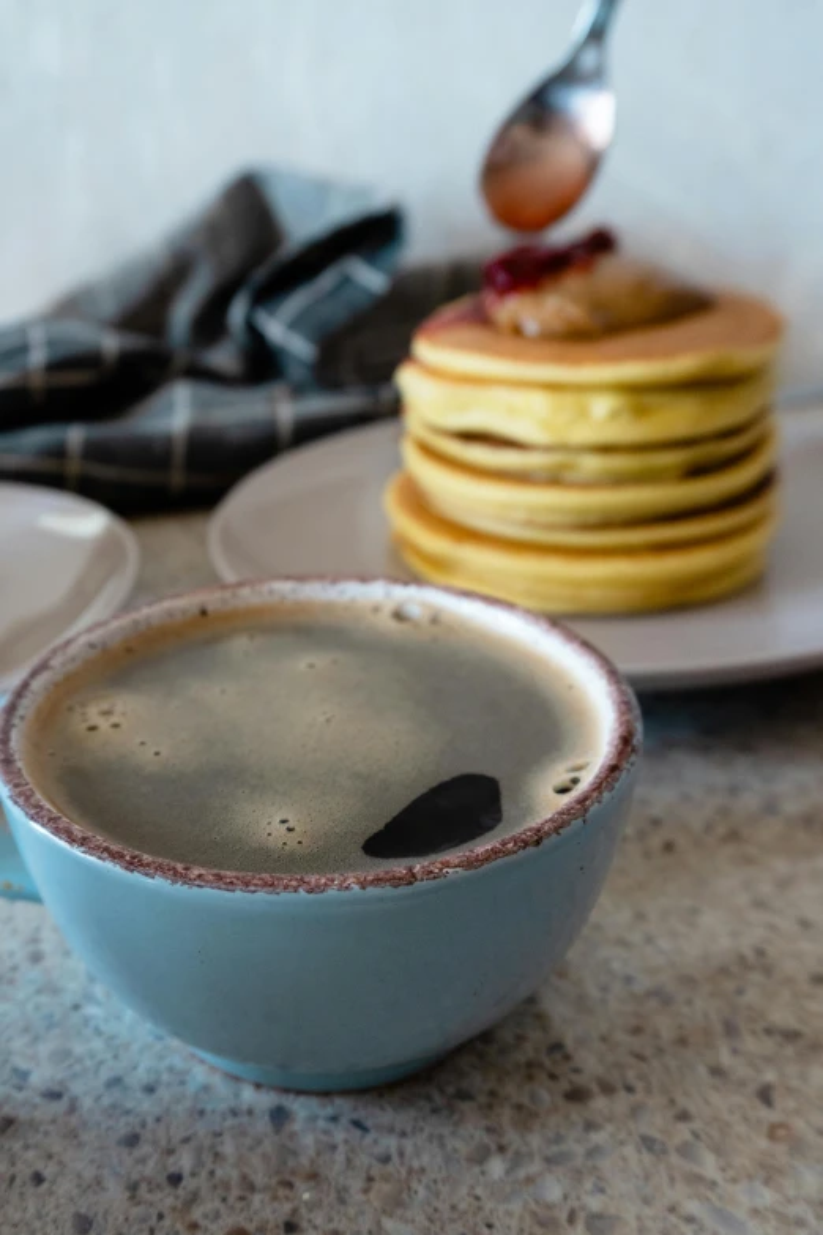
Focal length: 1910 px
Query: what length is the pancake located at 573,567
[cm]
Result: 9.6
Query: What is the longest measurement of the red jam topping located at 543,262? [cm]
Result: 4.0
Query: Distance, the red jam topping located at 543,262 to the pancake located at 573,567? [cm]
Result: 9.5
